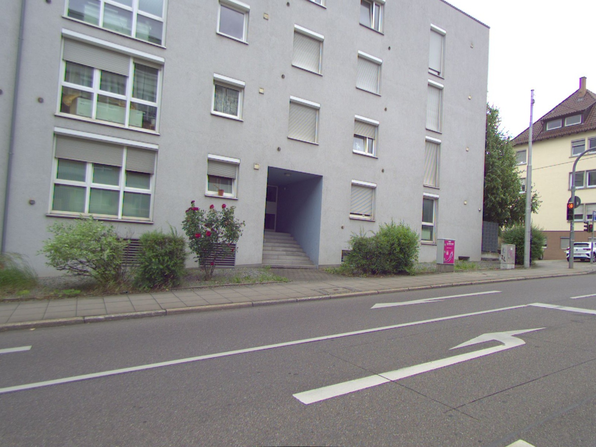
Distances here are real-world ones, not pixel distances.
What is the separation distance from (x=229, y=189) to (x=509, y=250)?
1292cm

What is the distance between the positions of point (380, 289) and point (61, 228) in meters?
8.40

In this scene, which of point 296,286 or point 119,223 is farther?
point 119,223

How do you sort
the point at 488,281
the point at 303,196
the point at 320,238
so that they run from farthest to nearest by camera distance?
the point at 303,196, the point at 320,238, the point at 488,281

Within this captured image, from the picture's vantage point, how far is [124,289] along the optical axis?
896 centimetres

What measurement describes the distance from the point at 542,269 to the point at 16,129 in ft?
64.0

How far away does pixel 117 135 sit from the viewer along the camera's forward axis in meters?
11.2

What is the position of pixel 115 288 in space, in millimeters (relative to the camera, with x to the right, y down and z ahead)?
(-4365, 1488, 8804)

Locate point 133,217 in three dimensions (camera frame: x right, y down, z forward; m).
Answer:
(-5.19, -0.18, 11.61)

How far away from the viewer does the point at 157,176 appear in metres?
11.8

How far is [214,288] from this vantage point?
9301mm

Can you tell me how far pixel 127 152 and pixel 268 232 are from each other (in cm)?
671

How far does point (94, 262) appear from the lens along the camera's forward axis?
9.04 meters

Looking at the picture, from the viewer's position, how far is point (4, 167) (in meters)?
9.84

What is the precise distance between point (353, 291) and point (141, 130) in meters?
8.05

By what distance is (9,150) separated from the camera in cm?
984

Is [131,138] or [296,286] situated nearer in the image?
[296,286]

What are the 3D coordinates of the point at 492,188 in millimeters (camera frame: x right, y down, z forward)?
(11246, -1938, 21118)

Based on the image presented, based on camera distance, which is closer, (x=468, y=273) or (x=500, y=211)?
(x=468, y=273)

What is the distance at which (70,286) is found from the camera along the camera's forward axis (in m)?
8.39

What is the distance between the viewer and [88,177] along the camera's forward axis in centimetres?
1100

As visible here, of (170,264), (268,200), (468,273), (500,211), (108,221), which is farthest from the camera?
(500,211)

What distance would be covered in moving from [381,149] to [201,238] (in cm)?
961
